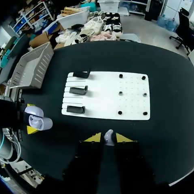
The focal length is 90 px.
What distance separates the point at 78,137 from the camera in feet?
0.857

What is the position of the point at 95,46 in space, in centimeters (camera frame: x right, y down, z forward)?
(-1.6, -23.2, 34.6)

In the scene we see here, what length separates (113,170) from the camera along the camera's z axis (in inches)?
8.23

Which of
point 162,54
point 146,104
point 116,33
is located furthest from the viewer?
point 116,33

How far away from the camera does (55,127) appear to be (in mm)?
286

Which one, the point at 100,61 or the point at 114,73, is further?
the point at 100,61

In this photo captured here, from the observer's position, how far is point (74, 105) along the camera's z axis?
0.283m

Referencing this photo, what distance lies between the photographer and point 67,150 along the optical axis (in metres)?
0.257

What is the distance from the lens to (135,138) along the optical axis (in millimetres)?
225

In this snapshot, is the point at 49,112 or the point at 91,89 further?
the point at 49,112

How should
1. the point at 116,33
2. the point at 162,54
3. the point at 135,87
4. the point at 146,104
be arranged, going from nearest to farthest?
the point at 146,104 < the point at 135,87 < the point at 162,54 < the point at 116,33

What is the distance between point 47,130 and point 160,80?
49.1cm

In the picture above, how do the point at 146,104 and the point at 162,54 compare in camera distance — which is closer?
the point at 146,104

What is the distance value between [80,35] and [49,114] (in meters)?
0.665

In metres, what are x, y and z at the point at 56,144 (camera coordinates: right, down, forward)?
(-0.164, 0.181, 0.268)

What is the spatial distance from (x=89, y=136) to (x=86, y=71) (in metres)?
0.235

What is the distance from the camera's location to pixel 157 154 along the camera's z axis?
0.626 ft

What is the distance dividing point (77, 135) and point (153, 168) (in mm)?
312

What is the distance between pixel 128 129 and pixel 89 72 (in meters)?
0.218

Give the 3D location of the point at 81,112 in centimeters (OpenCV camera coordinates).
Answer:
(-4.7, 4.7, 25.0)

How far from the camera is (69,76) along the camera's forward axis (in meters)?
0.316

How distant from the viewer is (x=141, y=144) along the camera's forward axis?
215mm

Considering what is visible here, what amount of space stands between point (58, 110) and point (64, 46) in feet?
2.438
